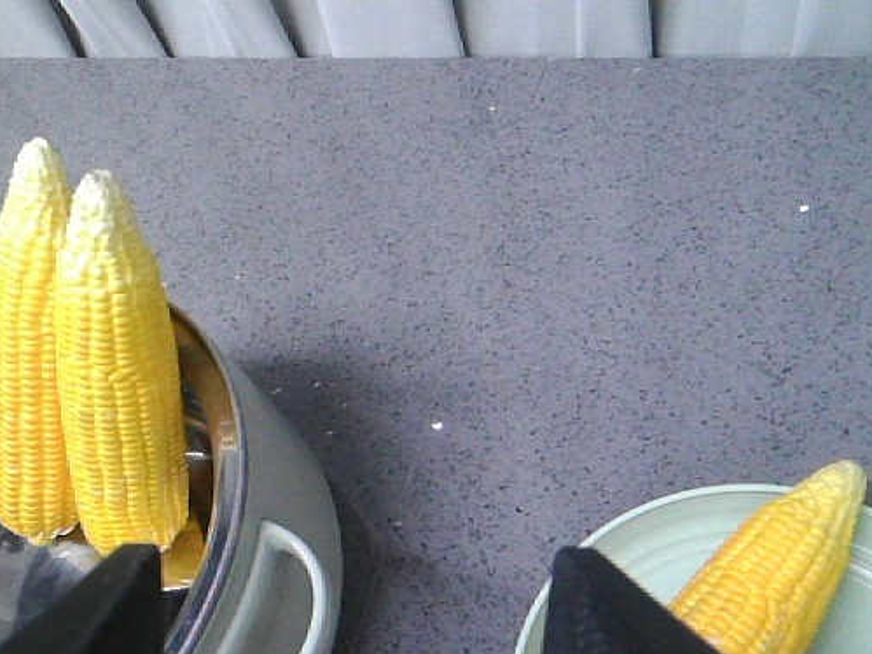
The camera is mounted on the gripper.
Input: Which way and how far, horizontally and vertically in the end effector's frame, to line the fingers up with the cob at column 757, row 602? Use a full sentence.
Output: Aligning the claw with the cob at column 757, row 602 in gripper coordinates takes 14.8 cm right and 11.5 cm down.
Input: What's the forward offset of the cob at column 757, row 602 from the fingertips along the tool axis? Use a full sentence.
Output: The remaining forward travel before the fingers are even with the cob at column 757, row 602 is 16.8 cm.
